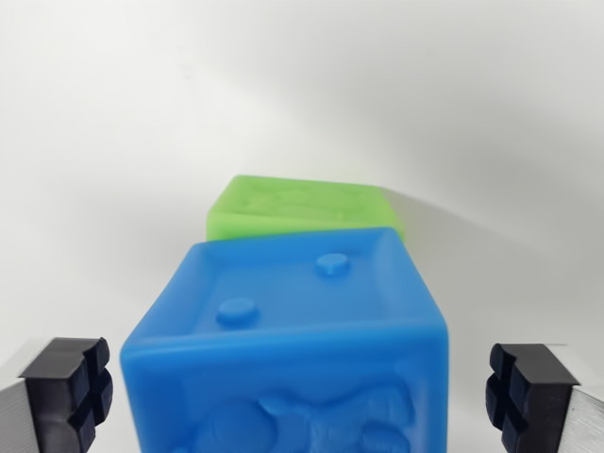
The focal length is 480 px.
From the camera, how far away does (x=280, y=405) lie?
8.4 cm

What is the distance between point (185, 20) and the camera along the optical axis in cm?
16.2

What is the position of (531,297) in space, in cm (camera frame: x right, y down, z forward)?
(8.7, 2.7, 18.9)

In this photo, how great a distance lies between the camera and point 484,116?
0.558 ft

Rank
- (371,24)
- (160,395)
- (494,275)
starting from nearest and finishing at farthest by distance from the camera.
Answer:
(160,395), (371,24), (494,275)

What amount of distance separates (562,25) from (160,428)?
170mm

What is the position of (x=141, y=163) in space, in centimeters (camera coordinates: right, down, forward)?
(-6.2, -2.4, 17.6)

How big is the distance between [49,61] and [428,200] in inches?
5.63

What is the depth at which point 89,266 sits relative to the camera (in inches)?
7.36

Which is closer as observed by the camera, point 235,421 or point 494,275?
point 235,421

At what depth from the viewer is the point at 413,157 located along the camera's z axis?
0.571 ft

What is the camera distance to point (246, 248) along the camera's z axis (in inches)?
4.73

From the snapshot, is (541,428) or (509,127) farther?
(509,127)

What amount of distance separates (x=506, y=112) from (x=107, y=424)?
8.04 inches

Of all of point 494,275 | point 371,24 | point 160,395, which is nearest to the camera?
point 160,395

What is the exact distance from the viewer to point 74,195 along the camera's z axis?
0.588 ft

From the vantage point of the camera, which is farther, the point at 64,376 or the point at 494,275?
the point at 494,275

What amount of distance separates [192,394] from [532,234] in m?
0.147

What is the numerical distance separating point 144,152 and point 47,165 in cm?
3.6

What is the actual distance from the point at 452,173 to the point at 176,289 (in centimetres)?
11.5

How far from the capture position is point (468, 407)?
204 millimetres

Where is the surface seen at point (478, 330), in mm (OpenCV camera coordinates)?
(68, 41, 193)

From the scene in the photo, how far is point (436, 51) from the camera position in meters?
0.164
